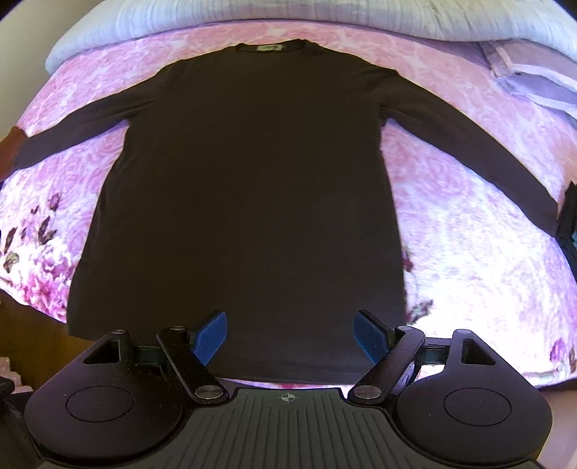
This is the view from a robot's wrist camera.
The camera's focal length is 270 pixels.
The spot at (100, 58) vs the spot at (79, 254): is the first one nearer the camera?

No

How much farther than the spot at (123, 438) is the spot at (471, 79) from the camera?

38.5 cm

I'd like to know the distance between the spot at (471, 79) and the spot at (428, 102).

21.2 cm

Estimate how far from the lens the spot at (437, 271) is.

29.8 cm

